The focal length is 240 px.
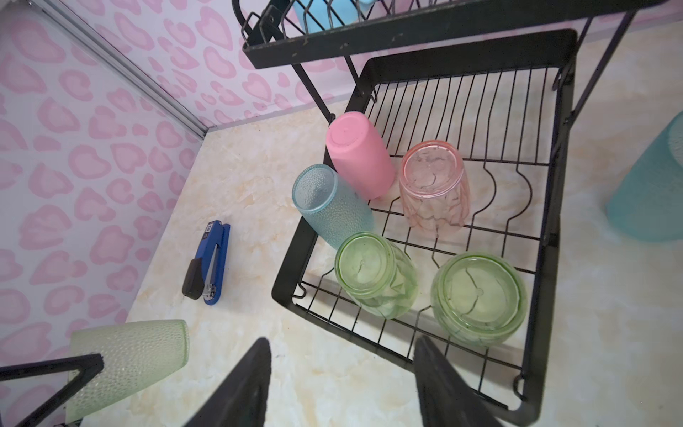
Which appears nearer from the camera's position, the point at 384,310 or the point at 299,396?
the point at 384,310

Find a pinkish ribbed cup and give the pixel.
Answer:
[434, 185]

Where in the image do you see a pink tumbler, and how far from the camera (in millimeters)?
(360, 155), 281 millimeters

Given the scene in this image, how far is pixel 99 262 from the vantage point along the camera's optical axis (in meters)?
0.563

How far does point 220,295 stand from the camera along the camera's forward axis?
1.473 feet

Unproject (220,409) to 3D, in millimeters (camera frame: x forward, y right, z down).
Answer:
(61, -31, 47)

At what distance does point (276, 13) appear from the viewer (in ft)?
0.766

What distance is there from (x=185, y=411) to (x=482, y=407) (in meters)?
0.501

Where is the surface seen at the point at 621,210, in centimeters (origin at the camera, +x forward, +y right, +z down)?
(23.6, 28.0, -0.5)

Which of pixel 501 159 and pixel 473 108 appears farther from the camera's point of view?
pixel 473 108

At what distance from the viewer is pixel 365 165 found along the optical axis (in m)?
0.293

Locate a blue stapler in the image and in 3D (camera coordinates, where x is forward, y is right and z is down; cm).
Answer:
(209,264), at (44.9, -24.5, 8.7)

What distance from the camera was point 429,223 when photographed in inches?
11.14

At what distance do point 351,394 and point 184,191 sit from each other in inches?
24.23

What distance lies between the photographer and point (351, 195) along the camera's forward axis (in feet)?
0.913

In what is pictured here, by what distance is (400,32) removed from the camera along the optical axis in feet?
0.476

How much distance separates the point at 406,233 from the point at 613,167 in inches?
9.58

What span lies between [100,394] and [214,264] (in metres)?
0.248

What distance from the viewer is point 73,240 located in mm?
525

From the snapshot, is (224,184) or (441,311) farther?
(224,184)
